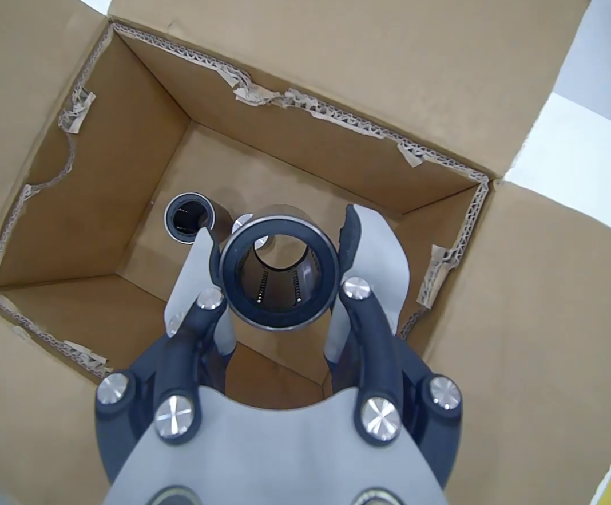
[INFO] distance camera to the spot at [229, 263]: 11 cm
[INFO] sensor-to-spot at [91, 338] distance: 20 cm
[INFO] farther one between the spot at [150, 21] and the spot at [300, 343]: The spot at [300, 343]
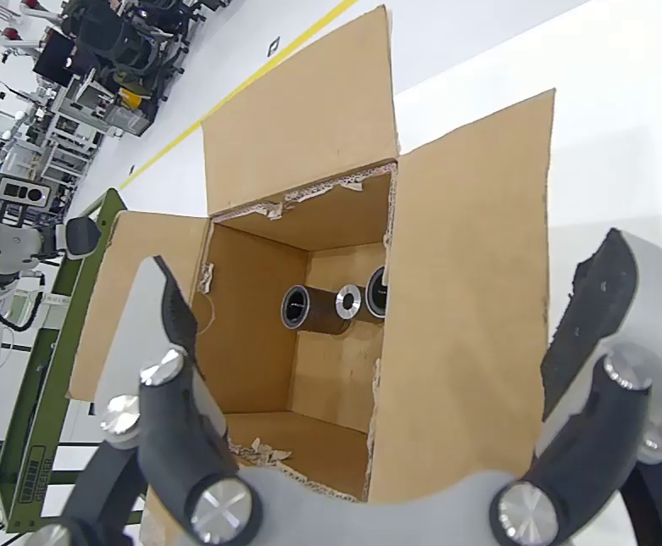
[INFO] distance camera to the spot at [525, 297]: 18 cm
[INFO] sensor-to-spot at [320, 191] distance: 36 cm
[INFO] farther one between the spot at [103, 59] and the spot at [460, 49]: The spot at [103, 59]
